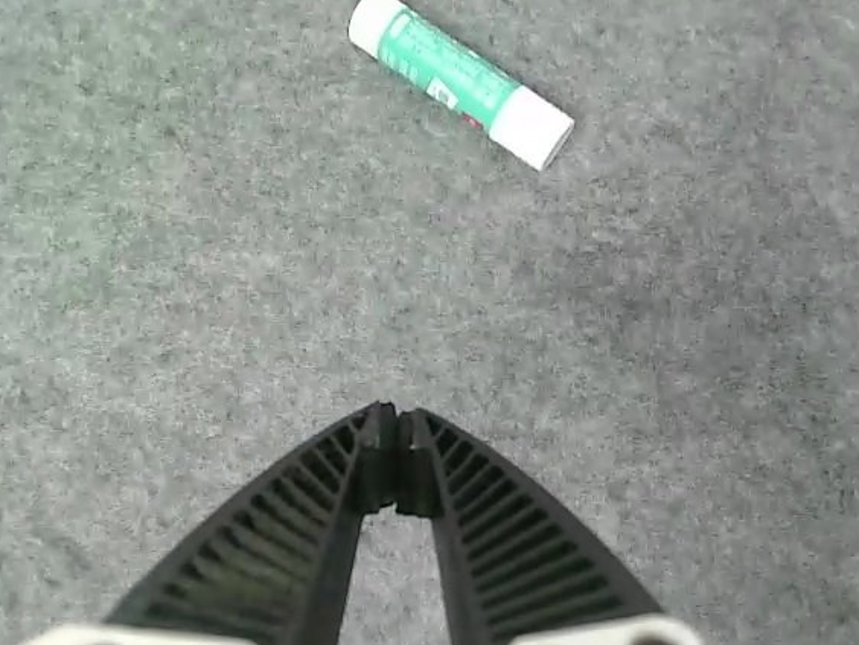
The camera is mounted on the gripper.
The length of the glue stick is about 87 mm.
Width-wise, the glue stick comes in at 19 mm.
